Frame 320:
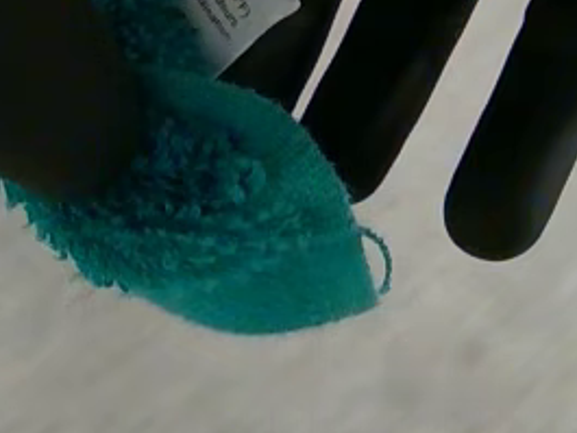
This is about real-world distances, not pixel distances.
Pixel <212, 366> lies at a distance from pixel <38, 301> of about 113 mm.
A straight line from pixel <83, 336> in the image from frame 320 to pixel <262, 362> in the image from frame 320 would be 110 mm long.
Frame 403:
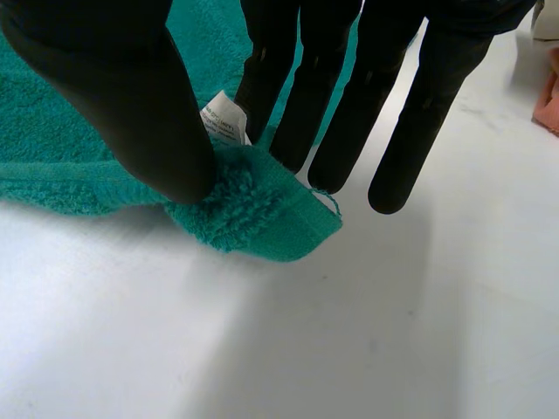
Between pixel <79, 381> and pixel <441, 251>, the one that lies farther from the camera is pixel <441, 251>.
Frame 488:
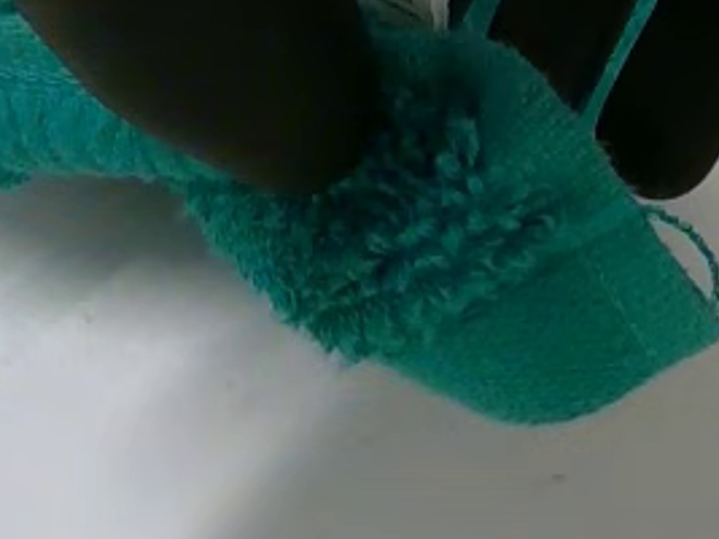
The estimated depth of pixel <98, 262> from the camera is 170 mm.
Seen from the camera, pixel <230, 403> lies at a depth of 159 mm.
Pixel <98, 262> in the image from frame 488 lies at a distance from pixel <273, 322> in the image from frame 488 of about 28 mm.
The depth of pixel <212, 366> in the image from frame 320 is 522 mm.
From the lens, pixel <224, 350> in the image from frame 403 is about 136 mm away.
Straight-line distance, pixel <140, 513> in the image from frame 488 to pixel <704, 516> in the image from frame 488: 81 mm.
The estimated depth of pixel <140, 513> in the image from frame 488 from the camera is 149 mm.
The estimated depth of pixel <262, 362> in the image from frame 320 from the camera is 528 mm.
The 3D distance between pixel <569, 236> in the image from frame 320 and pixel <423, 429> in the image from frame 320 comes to 172 mm.
